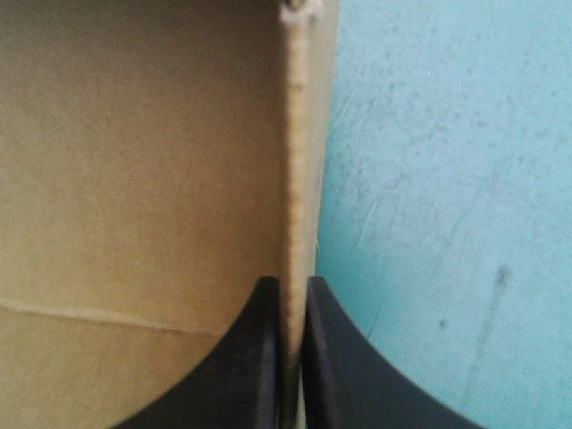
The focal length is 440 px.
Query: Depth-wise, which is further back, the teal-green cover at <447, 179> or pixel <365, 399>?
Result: Between the teal-green cover at <447, 179> and pixel <365, 399>, the one lying at greater depth is the teal-green cover at <447, 179>.
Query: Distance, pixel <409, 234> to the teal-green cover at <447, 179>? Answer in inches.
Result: Going straight from pixel <409, 234> to the teal-green cover at <447, 179> covers 1.3 in.
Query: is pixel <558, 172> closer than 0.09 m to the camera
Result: No
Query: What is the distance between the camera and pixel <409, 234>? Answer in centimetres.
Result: From the viewpoint of this photo, pixel <409, 234> is 22.3 cm away.
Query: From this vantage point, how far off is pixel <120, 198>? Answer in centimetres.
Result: The estimated depth of pixel <120, 198> from the camera is 18.0 cm.
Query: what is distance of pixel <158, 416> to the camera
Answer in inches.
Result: Along the camera's viewing axis, pixel <158, 416> is 2.4 in out.
